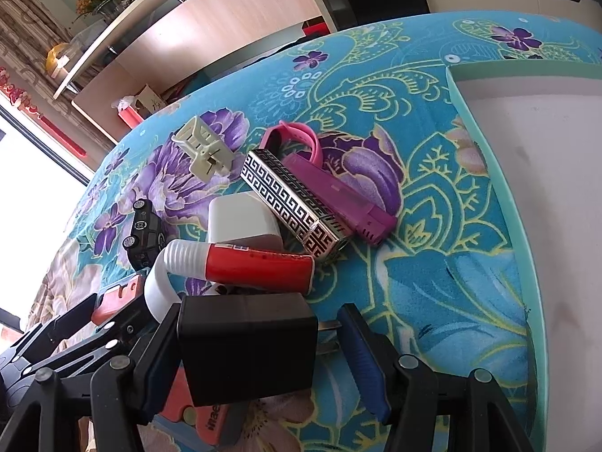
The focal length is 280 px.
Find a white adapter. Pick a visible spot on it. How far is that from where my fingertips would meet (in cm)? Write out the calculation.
Where the fingertips would meet: at (263, 313), depth ≈ 12.9 cm
White adapter: at (242, 221), depth ≈ 15.3 cm
Ahead = object depth - fingertip depth = 15.3 - 12.9 = 2.4 cm
Right of the fingertips ≈ -1.1 cm
Down from the fingertips ≈ -4.6 cm
Total distance = √(ahead² + right² + down²) = √(2.4² + (-1.1)² + (-4.6)²) = 5.3 cm
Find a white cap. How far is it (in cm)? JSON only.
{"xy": [187, 258], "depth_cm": 13.0}
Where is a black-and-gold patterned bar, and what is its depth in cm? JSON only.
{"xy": [292, 207], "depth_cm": 14.4}
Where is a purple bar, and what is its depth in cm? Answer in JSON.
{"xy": [341, 198], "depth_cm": 14.2}
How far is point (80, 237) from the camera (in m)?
0.316
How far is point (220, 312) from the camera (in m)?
0.097
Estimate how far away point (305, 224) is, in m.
0.140
